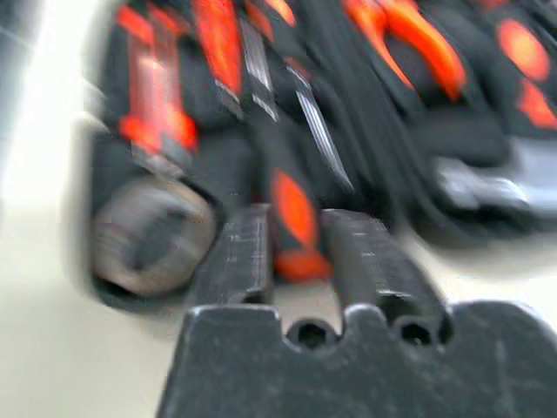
Input: The surface at (352, 60) closer than the surface at (245, 279)?
1: No
2: Yes
Output: 1: No
Input: How much is the distance from the surface at (506, 127) to the surface at (245, 279)?
1: 71.8cm
2: 43.3cm
3: 26.1cm
4: 15.7cm
Output: 4: 15.7cm
Input: So how far away from us is the surface at (107, 216) in this picture?
1: 3.6cm
2: 7.2cm
3: 1.8cm
4: 14.4cm
Output: 4: 14.4cm
Input: Check which of the surface at (436, 303) and the surface at (549, 153) is farther from the camera.
1: the surface at (436, 303)
2: the surface at (549, 153)
Output: 2: the surface at (549, 153)
Input: Check whether the distance from the camera to the surface at (190, 43) is below 35cm.
1: Yes
2: No
Output: 1: Yes
Input: Depth estimate for the surface at (506, 127), please.
1: 16.1cm
2: 34.3cm
3: 73.0cm
4: 155.4cm
Output: 1: 16.1cm
Input: How far is it from the surface at (107, 216) over to the surface at (549, 153)?
1: 19.5cm
2: 8.2cm
3: 5.3cm
4: 12.7cm
Output: 1: 19.5cm
